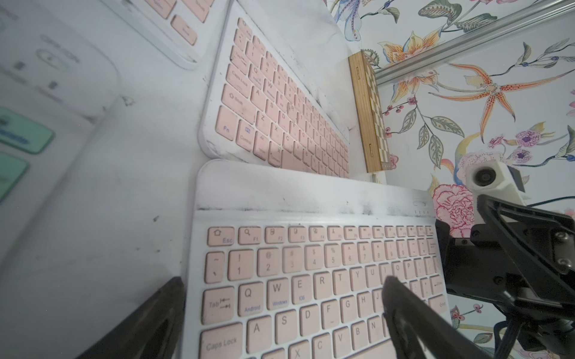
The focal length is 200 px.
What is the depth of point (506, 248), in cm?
14.9
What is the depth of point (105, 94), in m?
0.083
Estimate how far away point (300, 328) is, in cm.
11.4
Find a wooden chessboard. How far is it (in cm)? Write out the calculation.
Location: (370, 115)
Edges: (360, 51), (379, 170)
Apparent size = √((379 − 360)² + (170 − 51)²) = 121 px
True size ≈ 23.8 cm
Distance from the camera = focal length × true size ÷ apparent size = 200 × 23.8 ÷ 121 = 39.3 cm
